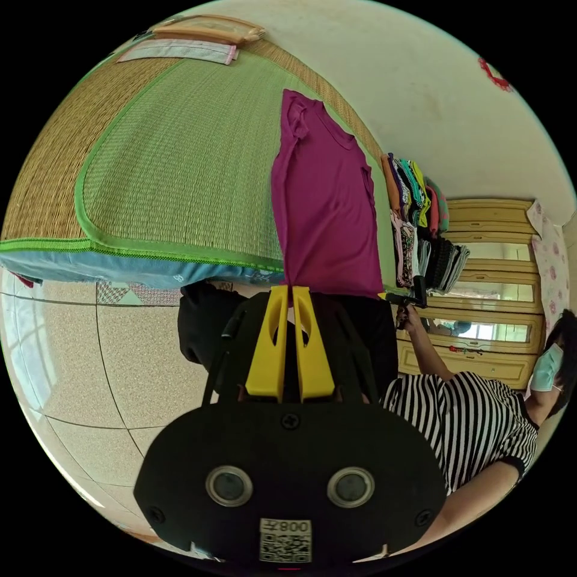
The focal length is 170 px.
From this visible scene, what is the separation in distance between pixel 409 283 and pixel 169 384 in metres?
1.915

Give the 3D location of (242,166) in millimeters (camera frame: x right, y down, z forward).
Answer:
(-112, -299, 326)

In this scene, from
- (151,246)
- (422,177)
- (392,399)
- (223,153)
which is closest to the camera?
(151,246)

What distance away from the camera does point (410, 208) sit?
1083 millimetres

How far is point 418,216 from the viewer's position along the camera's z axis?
3.677ft

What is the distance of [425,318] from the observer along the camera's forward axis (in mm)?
1856

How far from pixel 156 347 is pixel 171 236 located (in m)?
0.904

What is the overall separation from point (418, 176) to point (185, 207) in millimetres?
1660

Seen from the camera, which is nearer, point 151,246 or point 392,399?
point 151,246

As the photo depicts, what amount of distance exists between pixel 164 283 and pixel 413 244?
1.560m

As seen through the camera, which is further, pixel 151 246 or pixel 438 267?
pixel 438 267

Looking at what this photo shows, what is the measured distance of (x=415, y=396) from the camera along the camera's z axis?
35.5cm

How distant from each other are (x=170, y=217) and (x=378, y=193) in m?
1.241

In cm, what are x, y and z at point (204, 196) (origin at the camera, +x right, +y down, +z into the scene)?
(-16.9, -18.8, 27.8)

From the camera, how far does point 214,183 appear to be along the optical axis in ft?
0.946

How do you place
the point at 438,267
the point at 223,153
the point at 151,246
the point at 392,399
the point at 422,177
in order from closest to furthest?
the point at 151,246, the point at 223,153, the point at 392,399, the point at 422,177, the point at 438,267

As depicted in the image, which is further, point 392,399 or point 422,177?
point 422,177

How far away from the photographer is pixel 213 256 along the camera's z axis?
294 mm

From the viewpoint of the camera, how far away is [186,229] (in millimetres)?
259

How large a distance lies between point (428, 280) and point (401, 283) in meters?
0.634

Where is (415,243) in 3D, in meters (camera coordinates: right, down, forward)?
(1.014, -0.397, 1.112)

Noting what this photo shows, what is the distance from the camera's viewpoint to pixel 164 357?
0.811 m

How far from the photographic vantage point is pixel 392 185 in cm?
109.1
